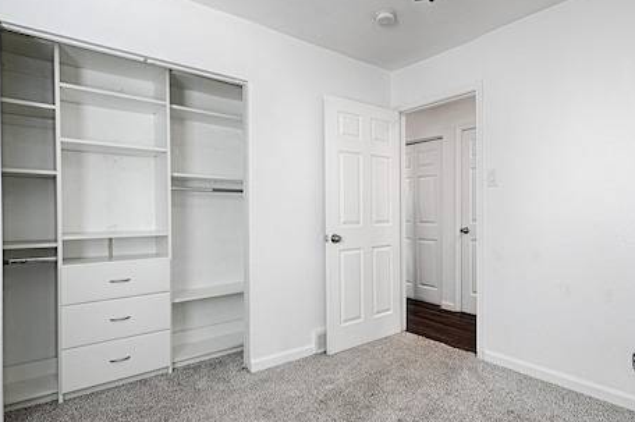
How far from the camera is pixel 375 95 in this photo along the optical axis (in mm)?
3697

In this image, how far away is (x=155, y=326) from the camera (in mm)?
2880

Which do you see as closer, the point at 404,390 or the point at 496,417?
the point at 496,417

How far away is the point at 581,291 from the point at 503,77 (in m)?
1.60

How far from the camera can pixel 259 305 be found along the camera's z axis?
299 cm

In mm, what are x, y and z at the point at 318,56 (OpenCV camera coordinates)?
(24, -1267, 3314)

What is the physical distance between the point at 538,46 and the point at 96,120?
3.17 metres

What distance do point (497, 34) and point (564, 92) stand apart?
0.73m

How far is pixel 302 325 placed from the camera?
320 cm

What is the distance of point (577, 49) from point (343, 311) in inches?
99.0

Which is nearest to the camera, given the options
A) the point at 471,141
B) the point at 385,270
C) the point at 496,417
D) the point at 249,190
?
the point at 496,417

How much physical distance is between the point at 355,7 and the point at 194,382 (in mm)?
2755

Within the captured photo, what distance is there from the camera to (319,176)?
10.9 ft

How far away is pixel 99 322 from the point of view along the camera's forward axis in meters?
2.68

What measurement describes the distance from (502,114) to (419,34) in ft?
2.87

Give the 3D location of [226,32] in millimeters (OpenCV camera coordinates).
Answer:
(-614, -1234, 2873)

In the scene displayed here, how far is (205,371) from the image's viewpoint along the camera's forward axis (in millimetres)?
2981

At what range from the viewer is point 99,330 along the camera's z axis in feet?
8.79

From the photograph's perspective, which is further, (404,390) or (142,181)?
(142,181)

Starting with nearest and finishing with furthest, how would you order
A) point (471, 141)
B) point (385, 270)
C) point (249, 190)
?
point (249, 190) < point (385, 270) < point (471, 141)

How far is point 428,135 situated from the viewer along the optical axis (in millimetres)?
4746

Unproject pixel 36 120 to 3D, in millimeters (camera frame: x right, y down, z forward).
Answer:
(-1852, -600, 2892)

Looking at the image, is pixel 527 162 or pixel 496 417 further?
pixel 527 162
